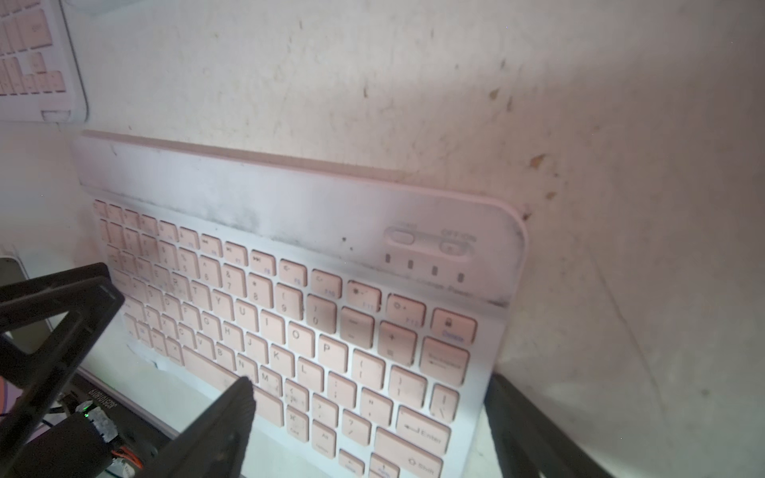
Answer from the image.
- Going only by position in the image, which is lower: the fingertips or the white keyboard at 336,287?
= the fingertips
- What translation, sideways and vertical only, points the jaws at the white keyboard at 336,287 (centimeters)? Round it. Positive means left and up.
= [2, 2]
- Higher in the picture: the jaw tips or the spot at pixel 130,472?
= the jaw tips
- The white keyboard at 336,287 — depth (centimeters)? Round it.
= 11
